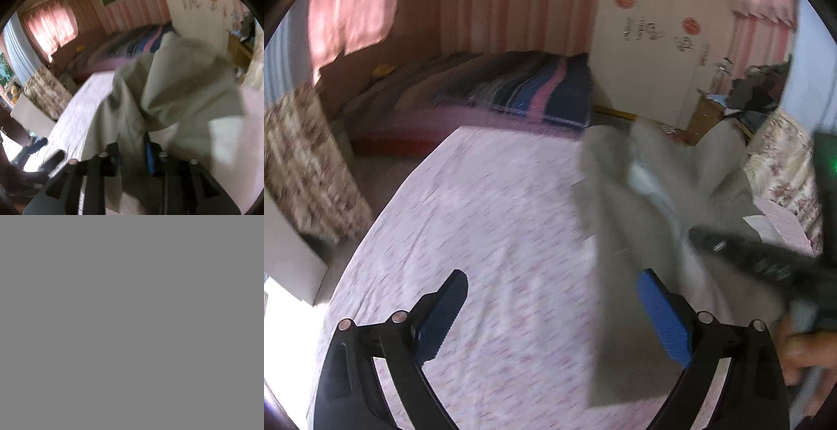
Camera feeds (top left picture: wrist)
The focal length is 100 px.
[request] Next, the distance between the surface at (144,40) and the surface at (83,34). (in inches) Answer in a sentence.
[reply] The distance from the surface at (144,40) to the surface at (83,34) is 81.6 inches.
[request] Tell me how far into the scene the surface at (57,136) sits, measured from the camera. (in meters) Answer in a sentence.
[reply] Seen from the camera, the surface at (57,136) lies at a depth of 0.300 meters.
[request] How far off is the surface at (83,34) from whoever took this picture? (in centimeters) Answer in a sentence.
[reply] The z-distance from the camera to the surface at (83,34) is 201.4 centimeters.
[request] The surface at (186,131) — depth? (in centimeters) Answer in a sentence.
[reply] Looking through the camera, the surface at (186,131) is about 15.0 centimeters away.
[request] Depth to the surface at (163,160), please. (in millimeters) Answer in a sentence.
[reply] The surface at (163,160) is at a depth of 68 millimeters.
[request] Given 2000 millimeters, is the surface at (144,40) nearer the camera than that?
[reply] yes
